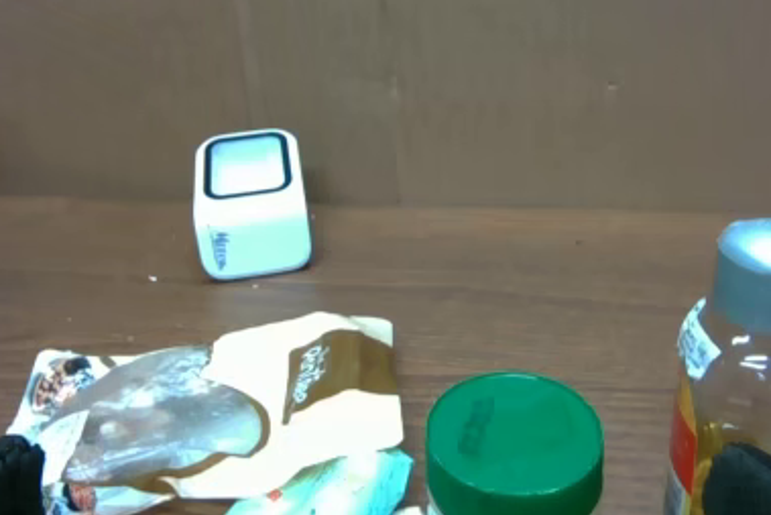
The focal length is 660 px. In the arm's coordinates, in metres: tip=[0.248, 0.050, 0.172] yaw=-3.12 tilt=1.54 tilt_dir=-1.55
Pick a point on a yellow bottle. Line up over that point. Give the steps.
Yellow bottle: pixel (755, 369)
Spot straight below the gripper: below the picture
Error right in the picture ≈ 0.107 m
Error up in the picture ≈ 0.091 m
Picture right, in the arm's axes = (cos(yaw), sin(yaw)) = (cos(-3.12), sin(-3.12)) = (-1.000, -0.022)
Picture up, in the arm's axes = (-sin(yaw), cos(yaw)) = (0.022, -1.000)
Move = error right × picture right + error up × picture up = 0.107 × (-1.000, -0.022) + 0.091 × (0.022, -1.000) = (-0.105, -0.093) m
New position = tip + move = (0.248, 0.050) + (-0.105, -0.093) = (0.143, -0.043) m
Distance to move = √((-0.105)² + (-0.093)²) = 0.140 m
Lined up before the move (within 0.02 m)? 0.140 ≥ 0.02, so no
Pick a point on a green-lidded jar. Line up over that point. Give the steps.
Green-lidded jar: pixel (515, 436)
Spot straight below the gripper: below the picture
Error right in the picture ≈ 0.038 m
Error up in the picture ≈ 0.114 m
Picture right, in the arm's axes = (cos(yaw), sin(yaw)) = (cos(-3.12), sin(-3.12)) = (-1.000, -0.022)
Picture up, in the arm's axes = (-sin(yaw), cos(yaw)) = (0.022, -1.000)
Move = error right × picture right + error up × picture up = 0.038 × (-1.000, -0.022) + 0.114 × (0.022, -1.000) = (-0.035, -0.115) m
New position = tip + move = (0.248, 0.050) + (-0.035, -0.115) = (0.213, -0.065) m
Distance to move = √((-0.035)² + (-0.115)²) = 0.120 m
Lined up before the move (within 0.02 m)? 0.120 ≥ 0.02, so no
